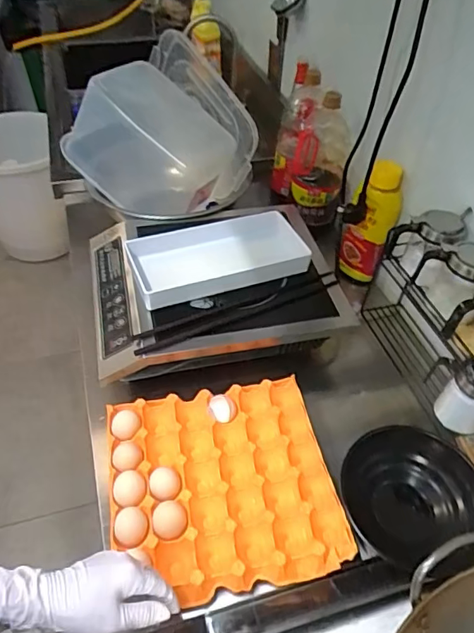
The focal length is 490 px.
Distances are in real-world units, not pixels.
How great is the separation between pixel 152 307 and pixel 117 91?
17.64 inches

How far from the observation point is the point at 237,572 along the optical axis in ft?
1.892

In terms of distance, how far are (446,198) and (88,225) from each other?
0.834 metres

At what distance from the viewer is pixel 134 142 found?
1.042 metres

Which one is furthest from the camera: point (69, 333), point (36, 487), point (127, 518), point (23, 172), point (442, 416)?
point (69, 333)

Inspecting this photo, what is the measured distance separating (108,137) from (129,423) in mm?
672

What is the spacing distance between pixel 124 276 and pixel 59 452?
36.88 inches

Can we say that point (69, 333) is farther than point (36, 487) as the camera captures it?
Yes

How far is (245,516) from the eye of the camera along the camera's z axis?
2.175ft

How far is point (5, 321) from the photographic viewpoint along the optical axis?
1924 millimetres

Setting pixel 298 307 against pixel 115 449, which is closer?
pixel 115 449

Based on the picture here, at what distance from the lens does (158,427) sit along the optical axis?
2.467 feet

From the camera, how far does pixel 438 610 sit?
476mm

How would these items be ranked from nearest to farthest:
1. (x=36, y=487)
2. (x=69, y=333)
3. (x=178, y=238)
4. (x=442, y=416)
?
1. (x=442, y=416)
2. (x=178, y=238)
3. (x=36, y=487)
4. (x=69, y=333)

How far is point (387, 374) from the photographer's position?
1034 mm

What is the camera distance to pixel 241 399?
0.774 meters

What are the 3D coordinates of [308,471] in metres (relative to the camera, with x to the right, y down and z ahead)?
(0.101, 0.220, 0.691)

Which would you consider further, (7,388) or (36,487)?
(7,388)

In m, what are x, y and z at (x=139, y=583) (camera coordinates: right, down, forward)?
(-0.093, 0.254, 0.463)

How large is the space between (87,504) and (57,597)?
1060 mm

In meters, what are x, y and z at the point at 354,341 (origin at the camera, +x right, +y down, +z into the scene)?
(0.249, 0.053, 1.036)

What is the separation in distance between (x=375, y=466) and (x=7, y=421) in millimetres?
1354

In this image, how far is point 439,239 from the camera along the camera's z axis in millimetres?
755
